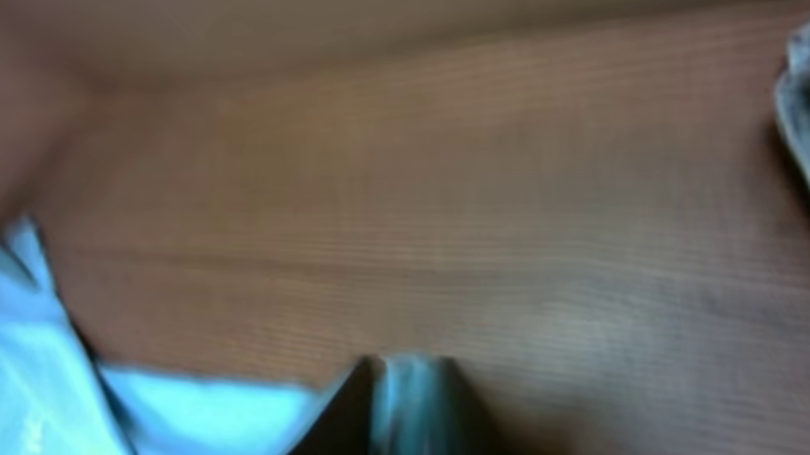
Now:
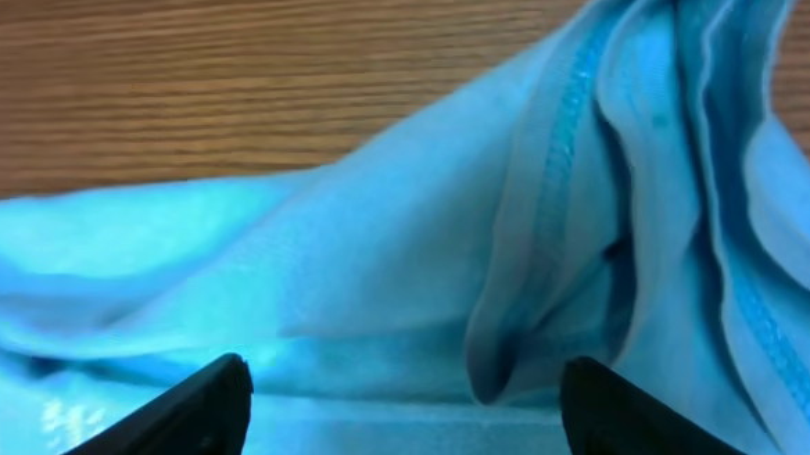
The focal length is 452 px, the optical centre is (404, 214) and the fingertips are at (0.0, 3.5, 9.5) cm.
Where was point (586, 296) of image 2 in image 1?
out of view
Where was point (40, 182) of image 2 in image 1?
[207, 365]
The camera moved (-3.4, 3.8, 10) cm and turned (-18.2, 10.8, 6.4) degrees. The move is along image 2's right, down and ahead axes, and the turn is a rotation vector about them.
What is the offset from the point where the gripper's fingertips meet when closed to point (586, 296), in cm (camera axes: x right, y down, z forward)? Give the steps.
Same point in image 1: out of view, so can't triangulate
Estimated depth ≈ 11.4 cm
Right of the camera = (x - centre x) · depth / focal length = (586 - 404) · 11.4 / 452 = 4.6 cm
Down from the camera = (y - centre y) · depth / focal length = (296 - 214) · 11.4 / 452 = 2.1 cm
Offset = (right, down, depth) - fingertips = (4.6, 2.1, 11.4) - (0.0, 3.5, 9.5) = (4.6, -1.4, 1.9) cm
Would the fingertips close on that exact spot? no
